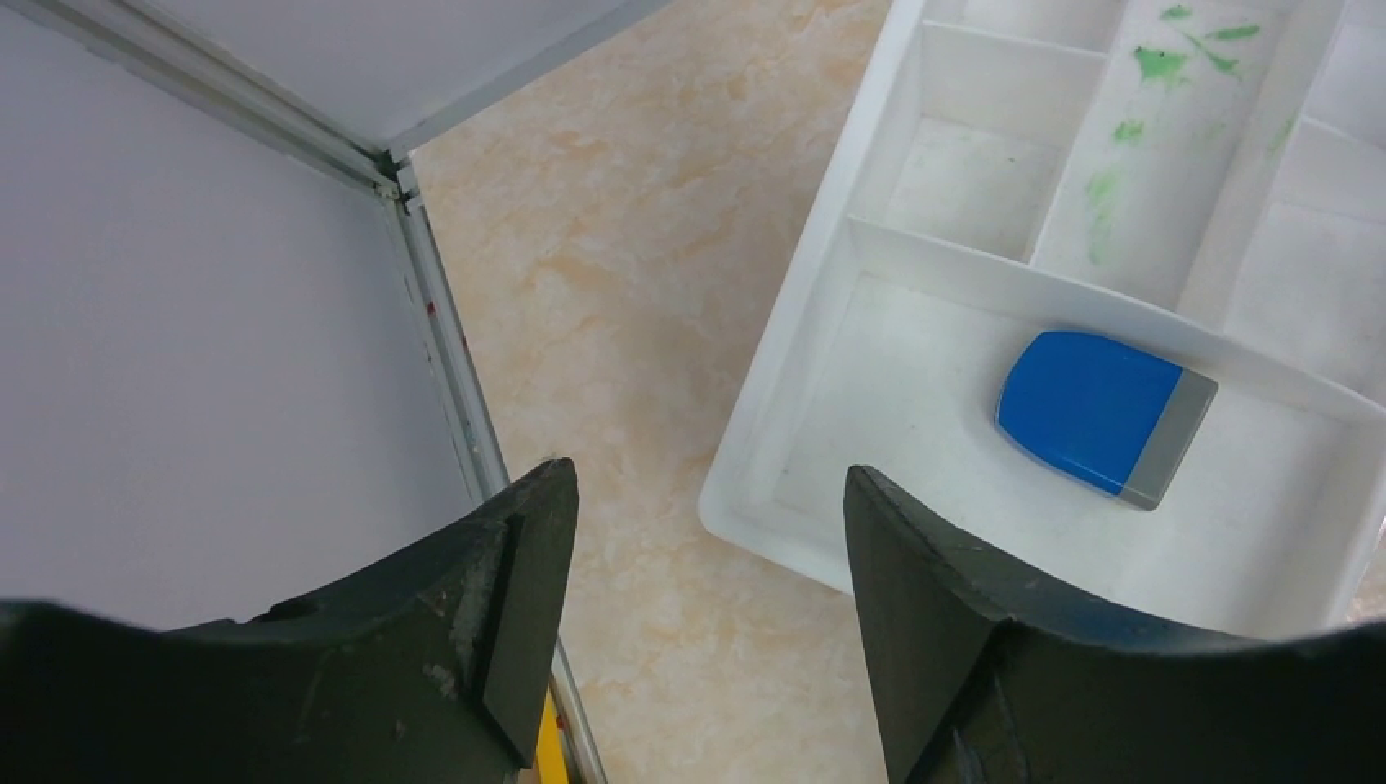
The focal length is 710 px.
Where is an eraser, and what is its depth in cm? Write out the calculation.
Location: (1104, 407)
Edge pixels: (1068, 472), (1131, 347)
Span in pixels = √((1131 − 1068)² + (472 − 347)²) = 140 px
Actual span ≈ 4.2 cm
Depth = focal length × actual span ÷ span in pixels = 710 × 4.2 ÷ 140 = 21.3 cm
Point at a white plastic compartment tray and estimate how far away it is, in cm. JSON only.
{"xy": [1104, 175], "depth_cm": 23.6}
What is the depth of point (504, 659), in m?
0.099
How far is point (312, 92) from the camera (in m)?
0.525
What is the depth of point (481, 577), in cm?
9.0
